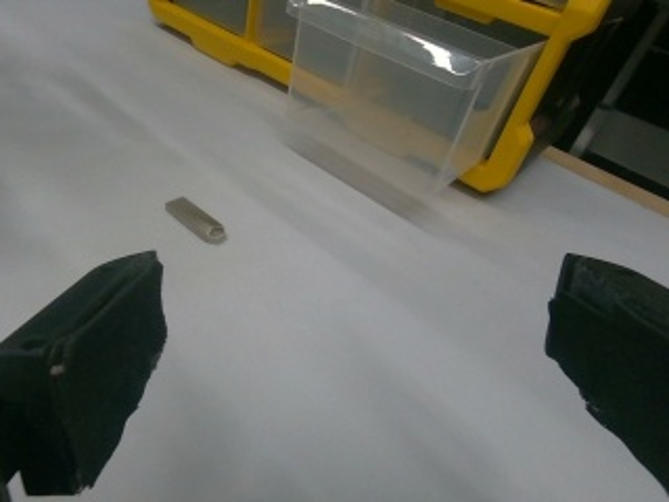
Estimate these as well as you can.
Pick the farther one: the point at (567, 335) or the point at (256, 358). -> the point at (256, 358)
Is the point at (360, 183) nearer the camera than the point at (237, 348), or is it the reverse? -> the point at (237, 348)
What's the z-distance of the point at (431, 101) from the camera? A rough figure will do. -> 23 cm
Report the point-to-point distance between the point at (256, 358) and the point at (67, 28). A rough figure will do. -> 39 cm
